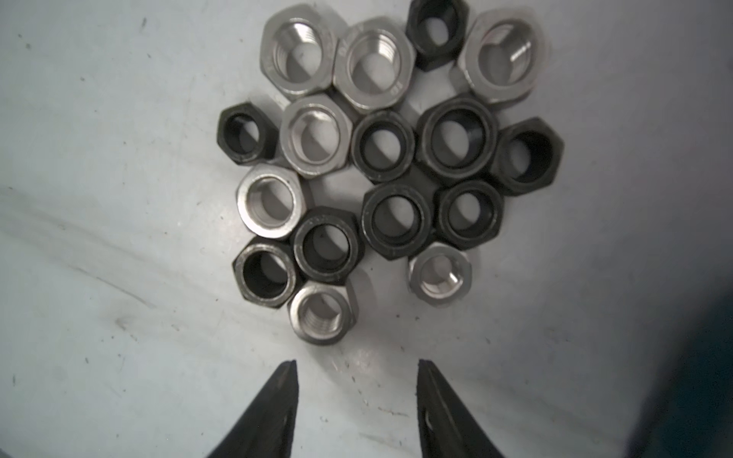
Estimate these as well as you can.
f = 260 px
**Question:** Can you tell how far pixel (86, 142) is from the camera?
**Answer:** Roughly 10.0 centimeters from the viewpoint.

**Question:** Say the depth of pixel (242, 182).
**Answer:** Around 9.0 centimeters.

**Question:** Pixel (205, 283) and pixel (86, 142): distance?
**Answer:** approx 6.8 centimeters

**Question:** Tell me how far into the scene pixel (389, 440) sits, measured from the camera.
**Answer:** Its depth is about 11.1 centimeters.

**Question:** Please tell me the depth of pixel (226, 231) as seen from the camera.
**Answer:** I'd estimate 10.2 centimeters.

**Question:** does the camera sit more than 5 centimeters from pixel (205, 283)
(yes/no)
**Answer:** Yes

